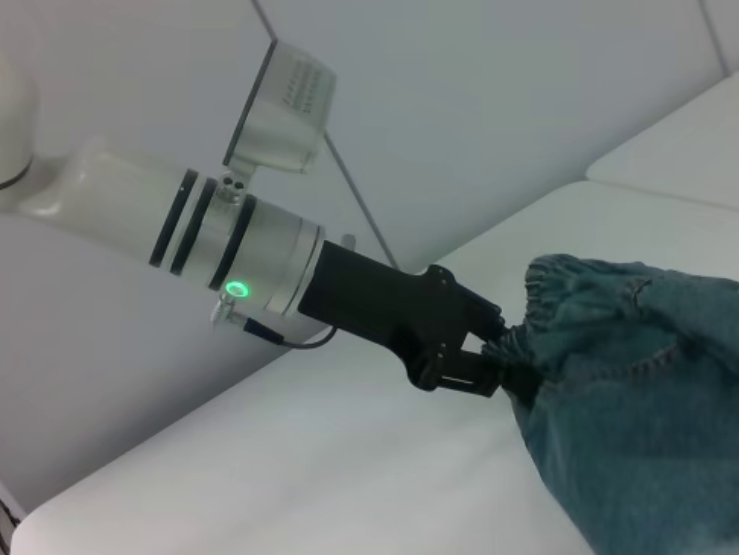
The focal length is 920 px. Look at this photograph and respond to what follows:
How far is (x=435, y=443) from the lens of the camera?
604mm

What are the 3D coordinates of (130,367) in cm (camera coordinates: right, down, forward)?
(-21.4, 8.0, 83.5)

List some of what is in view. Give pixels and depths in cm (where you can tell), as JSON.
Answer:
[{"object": "white robot arm link", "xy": [128, 209], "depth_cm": 45.1}, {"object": "waist", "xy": [567, 301]}]

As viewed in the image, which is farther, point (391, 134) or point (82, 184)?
point (391, 134)

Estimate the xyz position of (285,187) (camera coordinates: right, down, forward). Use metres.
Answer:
(-0.075, -0.080, 0.821)

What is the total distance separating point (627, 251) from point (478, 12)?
269mm

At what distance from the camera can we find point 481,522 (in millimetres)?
510

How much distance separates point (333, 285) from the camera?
480 millimetres

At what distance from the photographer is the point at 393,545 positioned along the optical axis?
1.740 feet

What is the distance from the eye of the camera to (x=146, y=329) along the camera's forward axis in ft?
2.71

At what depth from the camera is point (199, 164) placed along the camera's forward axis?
79.1cm

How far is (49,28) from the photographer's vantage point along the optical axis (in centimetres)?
72.5

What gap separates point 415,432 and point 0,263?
38.4 centimetres

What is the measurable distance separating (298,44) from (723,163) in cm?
37.3

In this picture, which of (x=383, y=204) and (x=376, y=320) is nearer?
(x=376, y=320)

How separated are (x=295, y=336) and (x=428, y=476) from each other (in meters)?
0.33

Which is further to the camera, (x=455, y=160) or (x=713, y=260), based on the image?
(x=455, y=160)

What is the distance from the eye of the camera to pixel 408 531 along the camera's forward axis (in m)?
0.54
